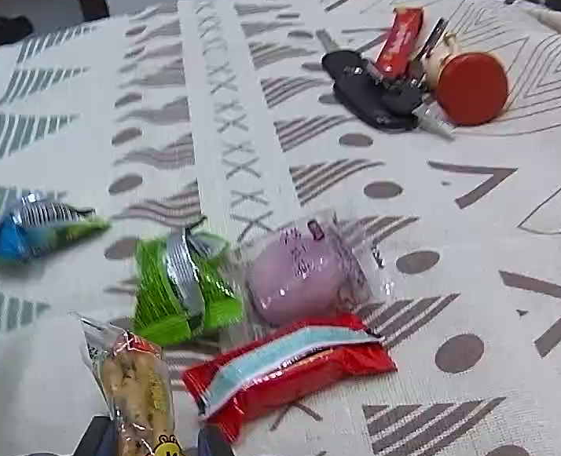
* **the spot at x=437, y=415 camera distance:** 18.3 cm.
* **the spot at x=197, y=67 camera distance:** 38.9 cm.
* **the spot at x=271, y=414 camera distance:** 19.2 cm.
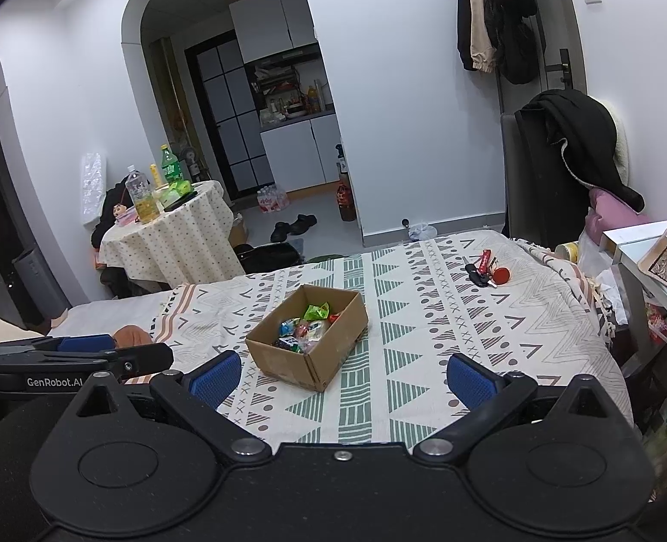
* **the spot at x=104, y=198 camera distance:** 162.8 cm.
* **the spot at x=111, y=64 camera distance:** 132.3 cm.
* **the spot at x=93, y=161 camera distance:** 155.5 cm.
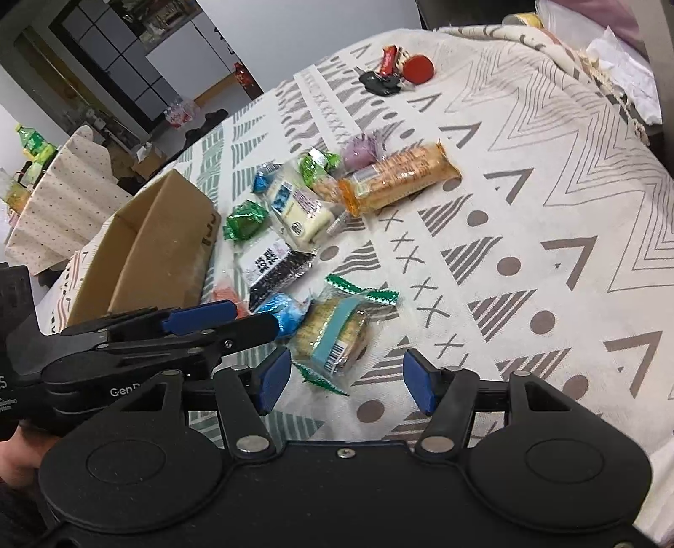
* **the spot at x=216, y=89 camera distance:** 218.7 cm.
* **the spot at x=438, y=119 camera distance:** 29.7 cm.
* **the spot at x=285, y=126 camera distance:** 42.5 cm.
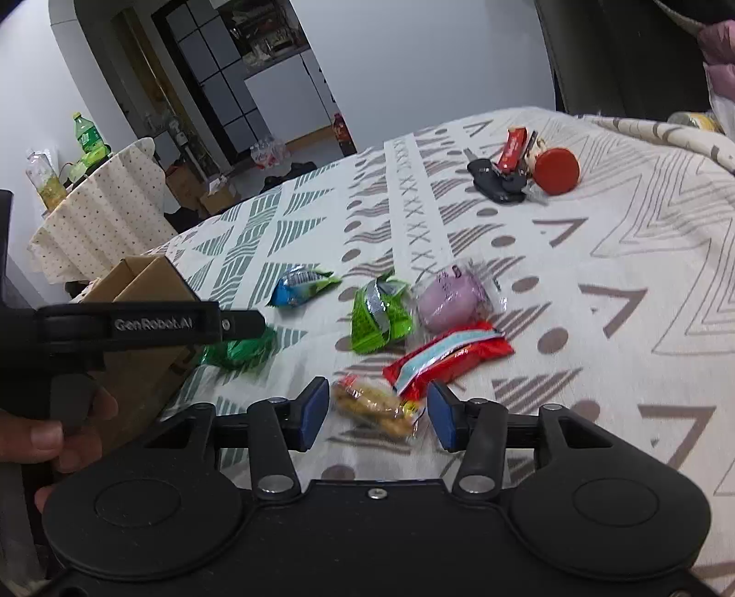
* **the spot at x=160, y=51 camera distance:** 209.0 cm.
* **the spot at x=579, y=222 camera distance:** 21.9 cm.
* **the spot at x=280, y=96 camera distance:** 220.6 cm.
